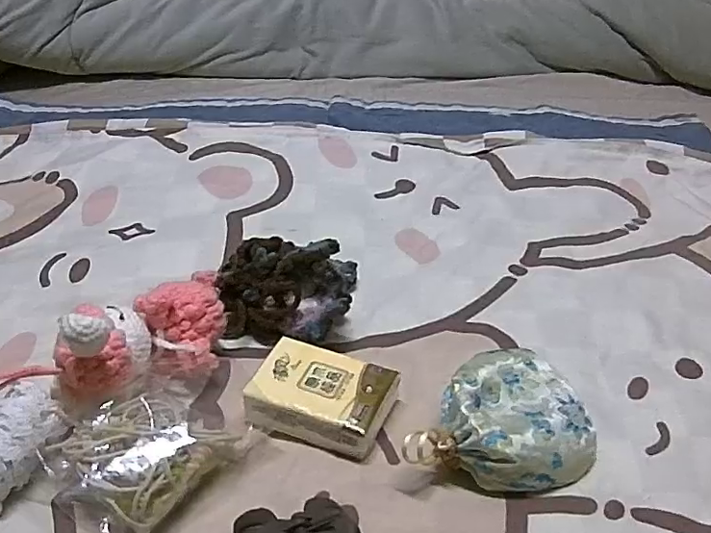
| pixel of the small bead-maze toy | no small bead-maze toy visible |
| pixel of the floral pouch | [520, 439] |
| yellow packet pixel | [322, 410] |
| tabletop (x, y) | not found |
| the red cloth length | red cloth not found |
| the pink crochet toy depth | 385 mm |
